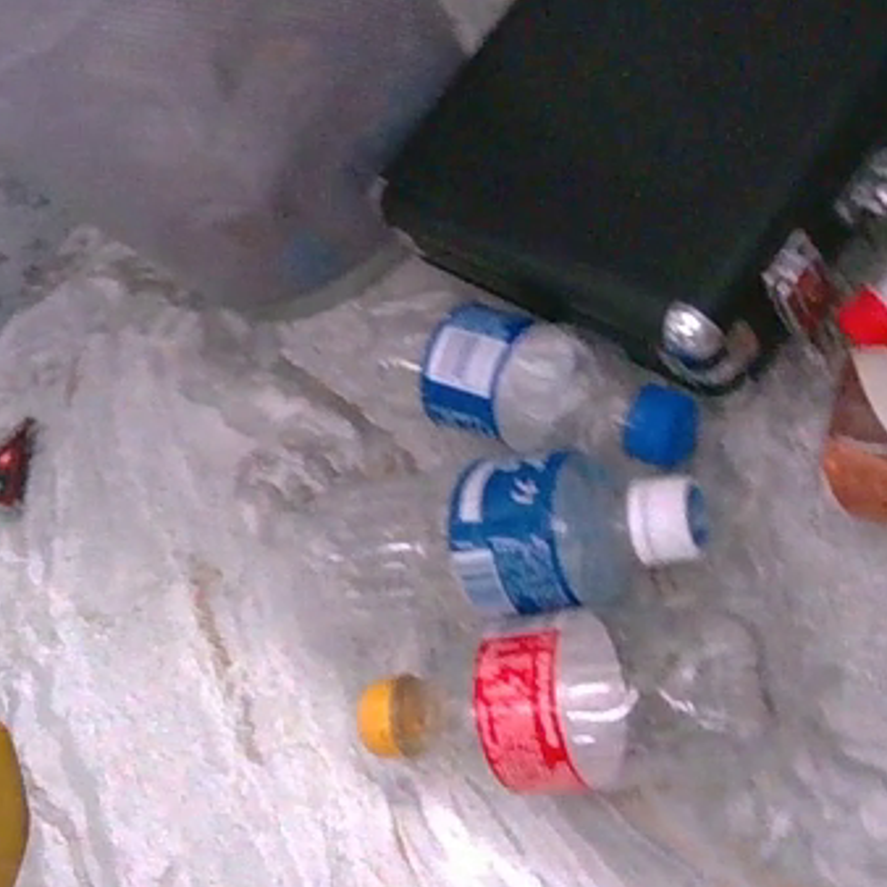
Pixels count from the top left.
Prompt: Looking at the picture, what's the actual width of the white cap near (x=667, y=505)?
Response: 30 mm

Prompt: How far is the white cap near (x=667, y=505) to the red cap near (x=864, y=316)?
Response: 103 mm

